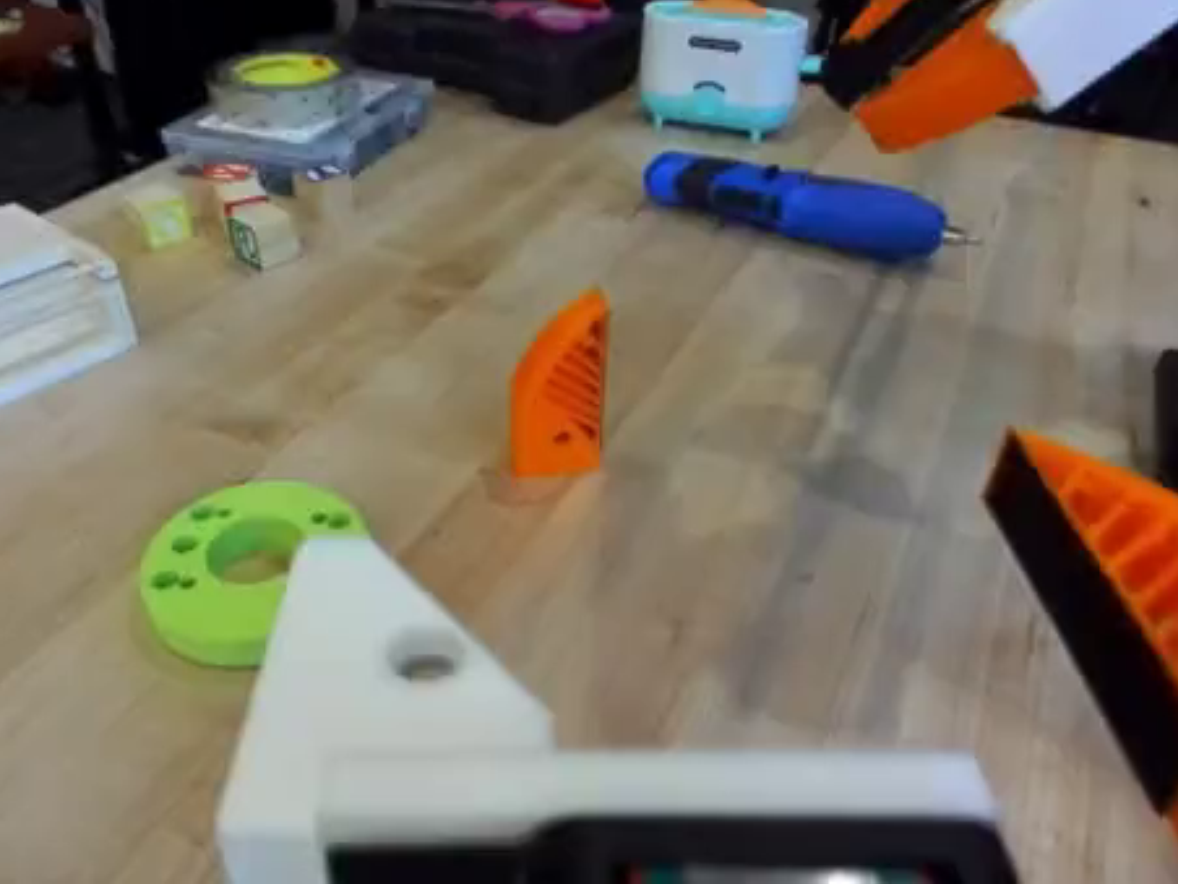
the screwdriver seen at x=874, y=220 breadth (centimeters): 4
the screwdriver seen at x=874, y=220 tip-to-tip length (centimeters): 23
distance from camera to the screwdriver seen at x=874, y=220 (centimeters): 61
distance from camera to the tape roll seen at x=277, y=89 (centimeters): 69
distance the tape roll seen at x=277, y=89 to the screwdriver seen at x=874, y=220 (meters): 0.43
